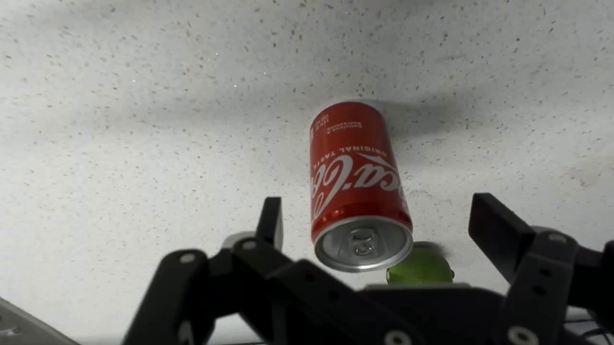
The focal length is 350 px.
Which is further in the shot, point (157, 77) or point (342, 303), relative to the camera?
point (157, 77)

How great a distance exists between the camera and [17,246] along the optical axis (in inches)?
14.71

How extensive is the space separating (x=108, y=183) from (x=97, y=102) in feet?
0.28

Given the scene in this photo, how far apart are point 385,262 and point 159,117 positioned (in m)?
0.18

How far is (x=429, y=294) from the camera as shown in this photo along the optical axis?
94 mm

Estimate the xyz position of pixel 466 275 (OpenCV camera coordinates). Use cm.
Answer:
(18.5, 12.1, 41.4)

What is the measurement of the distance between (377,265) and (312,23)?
5.85 inches

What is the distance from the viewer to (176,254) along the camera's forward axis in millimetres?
109

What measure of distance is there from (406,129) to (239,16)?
139mm

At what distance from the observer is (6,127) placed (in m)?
0.26

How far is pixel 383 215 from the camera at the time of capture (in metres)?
0.18

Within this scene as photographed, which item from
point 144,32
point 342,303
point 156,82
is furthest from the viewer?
point 156,82

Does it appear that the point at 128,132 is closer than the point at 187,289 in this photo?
No

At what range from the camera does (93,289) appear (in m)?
0.44

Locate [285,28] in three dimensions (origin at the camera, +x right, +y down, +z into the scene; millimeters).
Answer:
(-14, -85, 207)

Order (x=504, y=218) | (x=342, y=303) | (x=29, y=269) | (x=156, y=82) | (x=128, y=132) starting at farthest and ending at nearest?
(x=29, y=269), (x=128, y=132), (x=156, y=82), (x=504, y=218), (x=342, y=303)

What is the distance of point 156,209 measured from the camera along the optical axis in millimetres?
328

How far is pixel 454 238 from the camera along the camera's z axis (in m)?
0.36

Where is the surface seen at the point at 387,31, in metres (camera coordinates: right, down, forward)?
(0.046, -0.084, 0.208)

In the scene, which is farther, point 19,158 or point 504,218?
point 19,158

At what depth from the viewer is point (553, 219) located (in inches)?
13.22

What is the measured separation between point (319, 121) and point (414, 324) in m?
0.18

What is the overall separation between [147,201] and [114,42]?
153 millimetres
